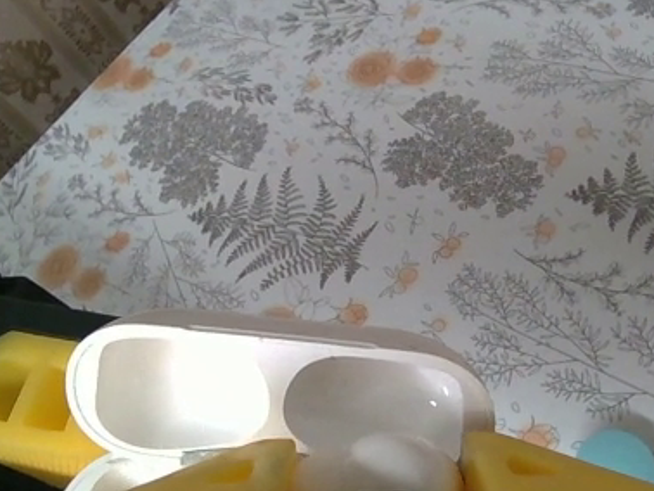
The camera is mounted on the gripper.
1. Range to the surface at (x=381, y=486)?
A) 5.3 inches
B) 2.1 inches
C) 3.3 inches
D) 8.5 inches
C) 3.3 inches
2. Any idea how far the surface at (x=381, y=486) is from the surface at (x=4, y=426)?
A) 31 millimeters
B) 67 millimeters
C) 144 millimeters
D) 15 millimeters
B) 67 millimeters
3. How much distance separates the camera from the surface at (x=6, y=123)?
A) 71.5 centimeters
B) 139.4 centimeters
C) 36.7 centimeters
A) 71.5 centimeters
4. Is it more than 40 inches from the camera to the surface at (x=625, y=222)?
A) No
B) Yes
A) No
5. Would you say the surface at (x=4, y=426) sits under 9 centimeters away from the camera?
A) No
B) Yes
A) No
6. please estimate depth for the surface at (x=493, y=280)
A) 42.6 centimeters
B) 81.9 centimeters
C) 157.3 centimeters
A) 42.6 centimeters
